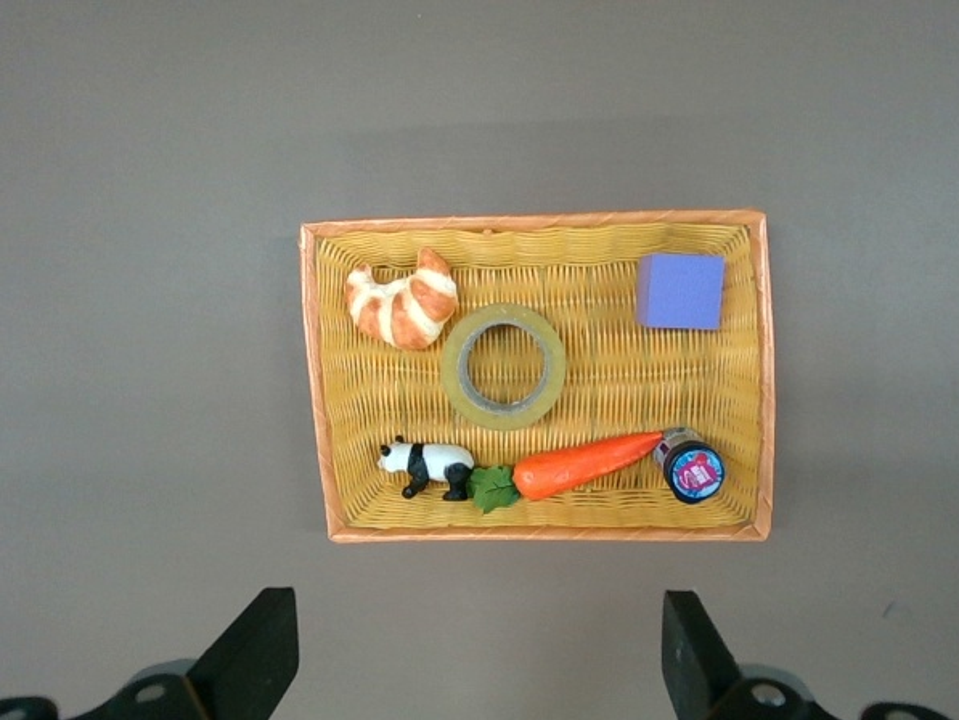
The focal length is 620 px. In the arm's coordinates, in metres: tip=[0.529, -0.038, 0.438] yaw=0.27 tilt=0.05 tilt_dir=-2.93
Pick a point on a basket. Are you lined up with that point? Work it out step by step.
Basket: pixel (636, 378)
Going straight down, the gripper lands at: (529, 424)
Gap right in the picture ≈ 0.101 m
Gap up in the picture ≈ 0.036 m
Picture right, in the arm's axes = (cos(yaw), sin(yaw)) = (cos(0.27), sin(0.27)) = (0.964, 0.267)
Picture up, in the arm's axes = (-sin(yaw), cos(yaw)) = (-0.267, 0.964)
Move = gap right × picture right + gap up × picture up = 0.101 × (0.964, 0.267) + 0.036 × (-0.267, 0.964) = (0.088, 0.062) m
New position = tip + move = (0.529, -0.038) + (0.088, 0.062) = (0.617, 0.024) m
Distance to move = √(0.088² + 0.062²) = 0.108 m
Lined up (within 0.02 m)? 0.108 ≥ 0.02, so no
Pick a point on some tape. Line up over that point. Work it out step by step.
Tape: pixel (498, 417)
Going straight down, the gripper lands at: (529, 424)
Gap right in the picture ≈ -0.026 m
Gap up in the picture ≈ 0.007 m
Picture right, in the arm's axes = (cos(yaw), sin(yaw)) = (cos(0.27), sin(0.27)) = (0.964, 0.267)
Picture up, in the arm's axes = (-sin(yaw), cos(yaw)) = (-0.267, 0.964)
Move = gap right × picture right + gap up × picture up = -0.026 × (0.964, 0.267) + 0.007 × (-0.267, 0.964) = (-0.027, 0.000) m
New position = tip + move = (0.529, -0.038) + (-0.027, 0.000) = (0.502, -0.038) m
Distance to move = √((-0.027)² + 0.000²) = 0.027 m
Already lined up (within 0.02 m)? 0.027 ≥ 0.02, so no
